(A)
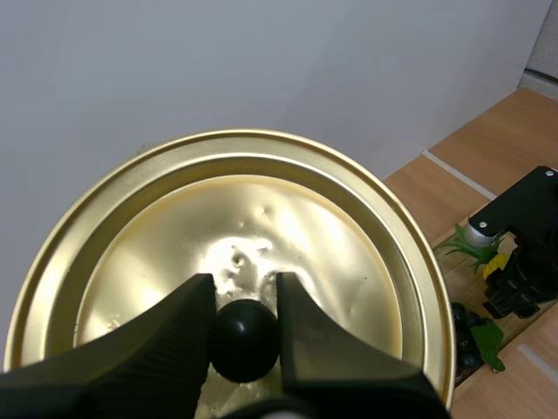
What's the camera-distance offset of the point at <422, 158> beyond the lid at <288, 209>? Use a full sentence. The point at <422, 158> is farther from the camera than the lid at <288, 209> by 45.4 cm.
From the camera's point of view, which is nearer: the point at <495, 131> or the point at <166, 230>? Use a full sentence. Of the point at <166, 230> and the point at <495, 131>, the one nearer the lens is the point at <166, 230>.
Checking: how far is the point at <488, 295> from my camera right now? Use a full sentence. From where the picture was taken, the point at <488, 295> is about 37.9 cm away.
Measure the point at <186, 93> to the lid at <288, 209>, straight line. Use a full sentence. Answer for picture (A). The Euclidean distance from the point at <186, 93> to the lid at <288, 209> measures 19.4 cm.
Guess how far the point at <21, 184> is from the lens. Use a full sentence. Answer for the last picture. The point at <21, 184> lies at roughly 27.6 cm from the camera.
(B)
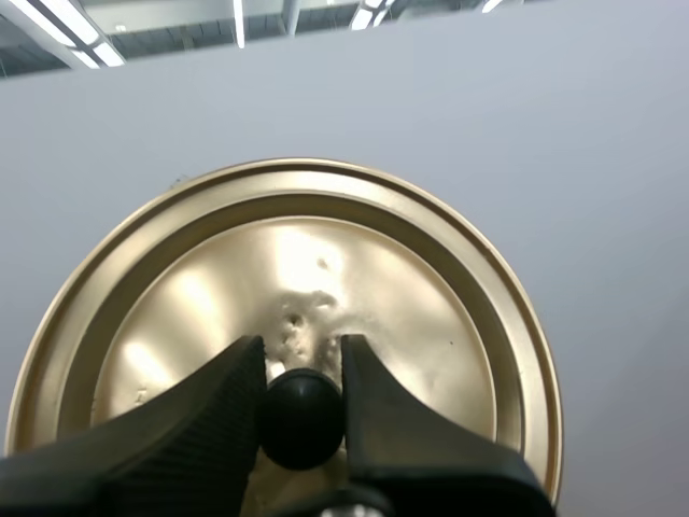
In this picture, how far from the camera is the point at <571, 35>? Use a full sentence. From the viewpoint of this photo, the point at <571, 35> is 40.3 cm away.
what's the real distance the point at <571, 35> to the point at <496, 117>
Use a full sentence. The real-world distance between the point at <571, 35> and the point at <496, 117> is approximately 11.2 cm.
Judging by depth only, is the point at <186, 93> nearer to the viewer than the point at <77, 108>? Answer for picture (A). No.
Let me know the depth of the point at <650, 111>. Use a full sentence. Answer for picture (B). From where the picture was taken, the point at <650, 111> is about 43.4 cm away.
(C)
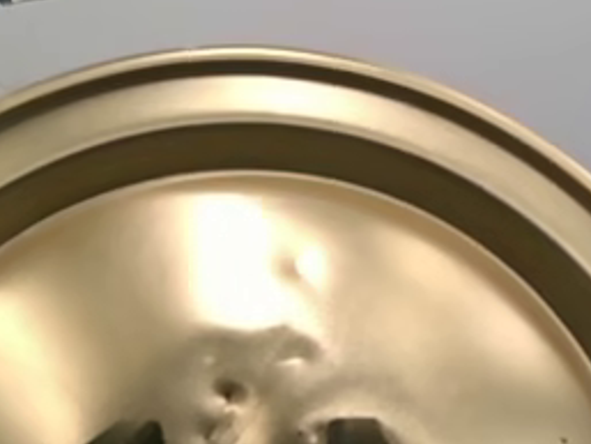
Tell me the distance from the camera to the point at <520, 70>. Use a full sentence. Looking through the camera, the point at <520, 70> is about 40.6 cm away.
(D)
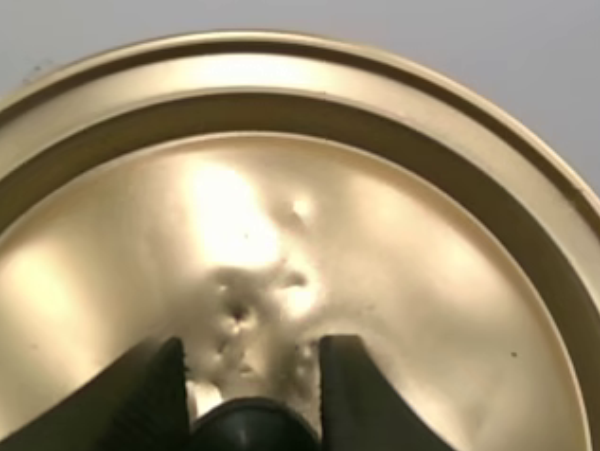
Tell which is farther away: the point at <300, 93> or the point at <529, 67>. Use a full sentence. Of the point at <300, 93> and the point at <529, 67>, the one with the larger depth is the point at <529, 67>.
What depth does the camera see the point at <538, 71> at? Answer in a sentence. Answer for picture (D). The distance between the camera and the point at <538, 71> comes out to 39.5 cm.
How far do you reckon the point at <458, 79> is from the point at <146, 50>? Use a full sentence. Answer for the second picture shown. The point at <458, 79> and the point at <146, 50> are 316.7 cm apart.
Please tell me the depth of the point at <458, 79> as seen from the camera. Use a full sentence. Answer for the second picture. In camera coordinates, the point at <458, 79> has a depth of 38.4 cm.
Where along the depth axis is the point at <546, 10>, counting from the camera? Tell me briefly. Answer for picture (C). The scene depth at the point at <546, 10> is 40.7 cm.
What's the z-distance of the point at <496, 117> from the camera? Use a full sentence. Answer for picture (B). The distance between the lens and the point at <496, 117> is 39.7 cm.
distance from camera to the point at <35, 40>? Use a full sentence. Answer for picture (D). Measured from the camera, the point at <35, 40> is 36.8 cm away.
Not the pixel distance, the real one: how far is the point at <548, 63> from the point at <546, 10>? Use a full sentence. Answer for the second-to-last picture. As the crow flies, the point at <548, 63> to the point at <546, 10> is 2.4 cm.
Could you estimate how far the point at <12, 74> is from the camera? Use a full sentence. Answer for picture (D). The estimated depth of the point at <12, 74> from the camera is 37.0 cm.
